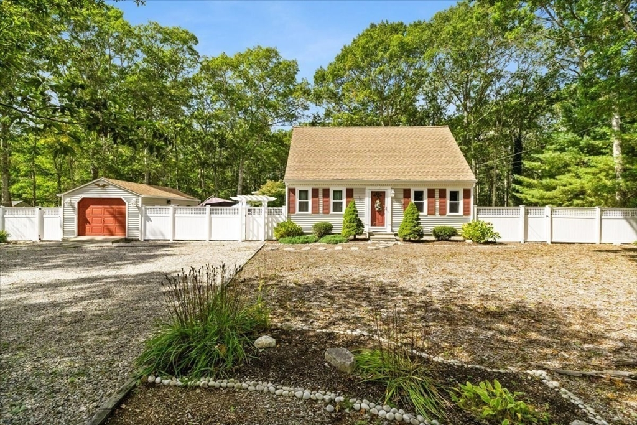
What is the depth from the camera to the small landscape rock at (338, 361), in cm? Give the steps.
Edge pixels: (326, 349), (354, 369)
Actual span across the line of sight ≈ 31.6 cm
Span in the image = √((354 - 326)² + (369 - 349)²) = 34 px
Focal length ≈ 320 px
Distance from the camera = focal length × actual span / span in the image = 320 × 31.6 / 34 = 297.4 cm
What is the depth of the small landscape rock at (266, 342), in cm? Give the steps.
Edge pixels: (253, 344), (276, 340)
Actual span across the line of sight ≈ 23.4 cm
Span in the image = √((276 - 253)² + (344 - 340)²) = 23 px
Distance from the camera = focal length × actual span / span in the image = 320 × 23.4 / 23 = 325.6 cm
